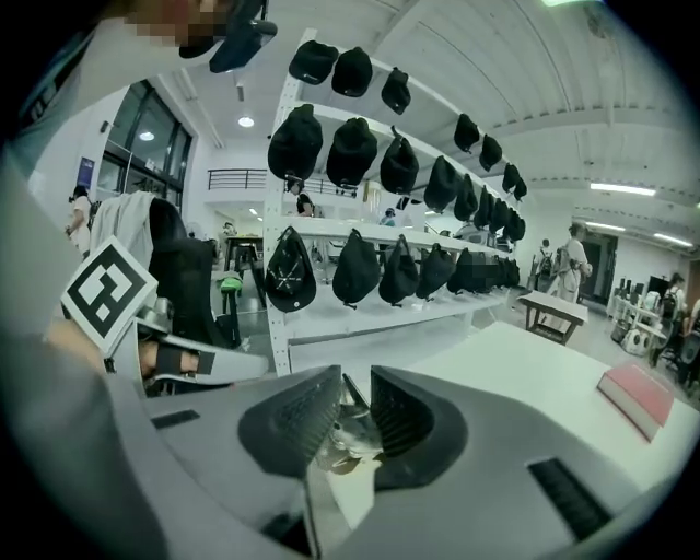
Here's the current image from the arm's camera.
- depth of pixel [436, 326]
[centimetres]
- 173.0 centimeters
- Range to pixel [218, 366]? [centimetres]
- 10.4 centimeters
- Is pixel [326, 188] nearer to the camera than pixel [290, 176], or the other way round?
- pixel [290, 176]
